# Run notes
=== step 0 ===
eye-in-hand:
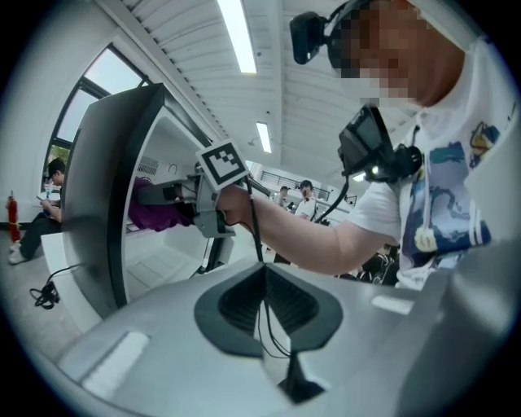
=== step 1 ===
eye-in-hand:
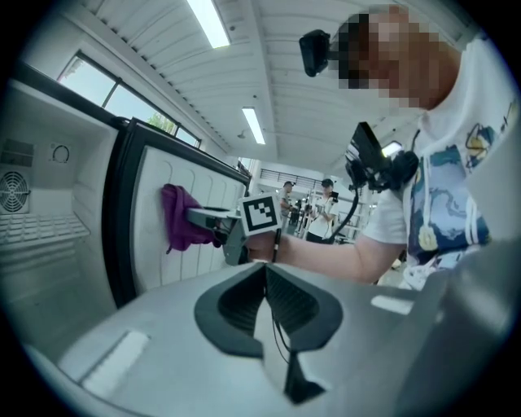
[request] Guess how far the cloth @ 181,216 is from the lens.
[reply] 0.22m
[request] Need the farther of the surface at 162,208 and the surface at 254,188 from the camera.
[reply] The surface at 254,188
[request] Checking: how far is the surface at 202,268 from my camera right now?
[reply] 0.32m
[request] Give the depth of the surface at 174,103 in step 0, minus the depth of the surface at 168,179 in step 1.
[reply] -0.09m
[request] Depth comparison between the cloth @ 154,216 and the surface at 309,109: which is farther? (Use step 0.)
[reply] The surface at 309,109
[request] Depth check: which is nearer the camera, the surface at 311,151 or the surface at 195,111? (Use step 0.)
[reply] The surface at 195,111
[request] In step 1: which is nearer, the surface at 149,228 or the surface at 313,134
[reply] The surface at 149,228
